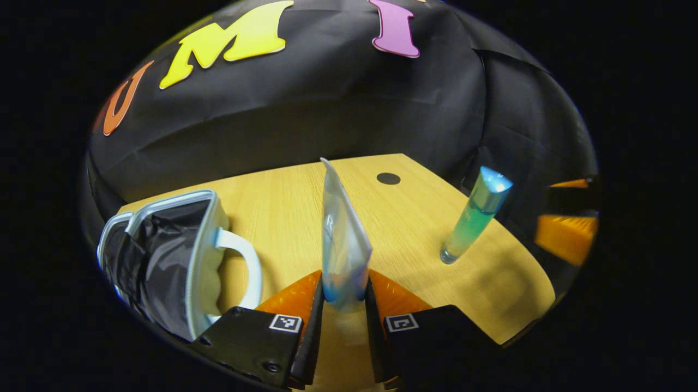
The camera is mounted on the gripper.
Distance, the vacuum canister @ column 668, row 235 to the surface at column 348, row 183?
I don't see any vacuum canister in this image.
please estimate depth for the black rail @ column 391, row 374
I can't answer that: there isn't a black rail in the photo.
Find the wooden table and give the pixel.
column 283, row 207
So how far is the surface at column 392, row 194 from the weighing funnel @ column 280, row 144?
No weighing funnel in view, so I can't say.
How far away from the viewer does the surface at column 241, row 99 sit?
27.2 centimetres
